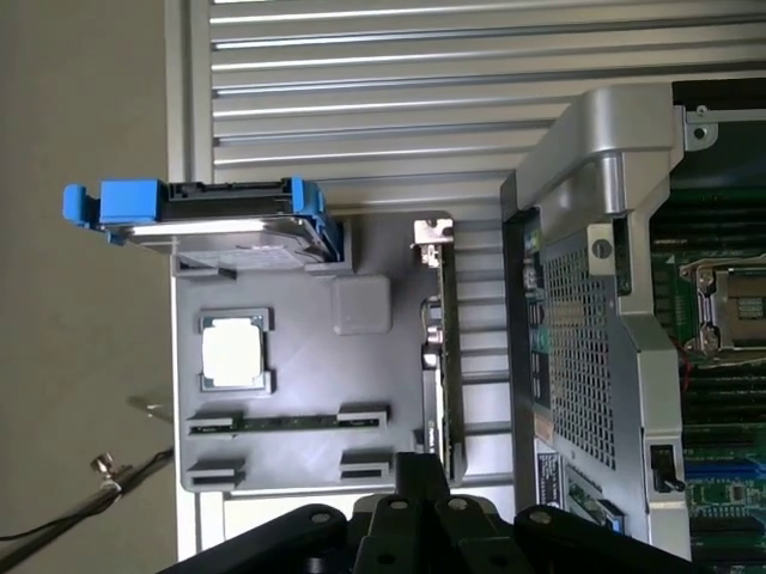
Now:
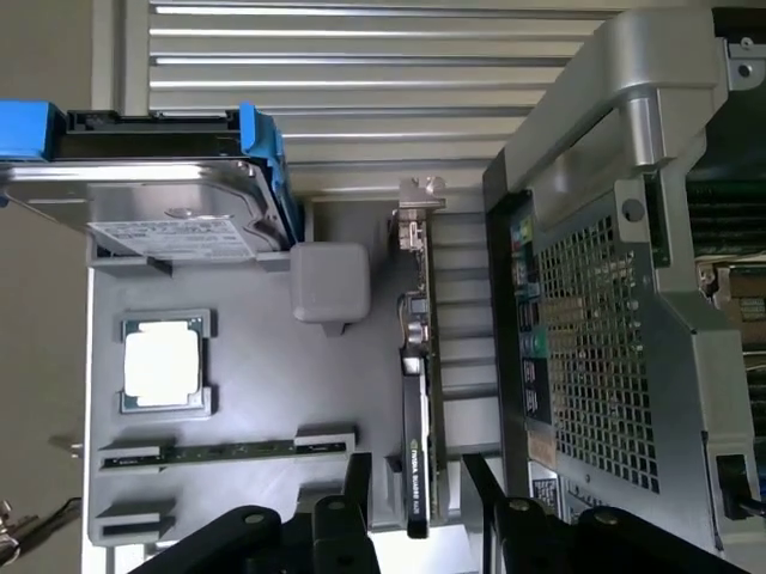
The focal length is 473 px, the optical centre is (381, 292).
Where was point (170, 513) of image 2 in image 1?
[241, 469]
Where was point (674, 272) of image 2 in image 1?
[634, 298]
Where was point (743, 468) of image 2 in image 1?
[672, 454]
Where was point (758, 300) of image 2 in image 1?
[755, 300]
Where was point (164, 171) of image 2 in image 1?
[237, 225]
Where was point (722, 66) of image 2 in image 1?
[679, 131]
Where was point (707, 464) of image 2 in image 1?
[643, 451]
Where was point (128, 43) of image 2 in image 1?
[194, 83]
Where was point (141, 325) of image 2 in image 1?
[215, 321]
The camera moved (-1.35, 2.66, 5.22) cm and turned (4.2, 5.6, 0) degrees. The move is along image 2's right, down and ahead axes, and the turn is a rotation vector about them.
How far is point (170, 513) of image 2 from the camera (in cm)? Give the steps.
In image 1: (241, 469)
Lens distortion: small
With the camera's turn undone = (241, 469) rotated by (-4.2, -5.6, 0) degrees = (184, 517)
Shift in x = 184 − 170 = 14 px
Pixels from centre = 184 − 381 = -197 px
Depth = (focal length × move right − pixels from centre × move ahead) ÷ shift = (473 × (-1.35) − (-197) × 5.22) ÷ 14 = (-638.55 − (-1028.34)) ÷ 14 = 389.79 ÷ 14 = 27.8 cm
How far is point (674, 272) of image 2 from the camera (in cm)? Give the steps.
In image 1: (634, 298)
Lens distortion: small
With the camera's turn undone = (634, 298) rotated by (-4.2, -5.6, 0) degrees = (578, 332)
Shift in x = 578 − 674 = -96 px
Pixels from centre = 578 − 381 = 197 px
Depth = (focal length × move right − pixels from centre × move ahead) ÷ shift = (473 × (-1.35) − 197 × 5.22) ÷ (-96) = (-638.55 − 1028.34) ÷ (-96) = -1666.89 ÷ (-96) = 17.4 cm
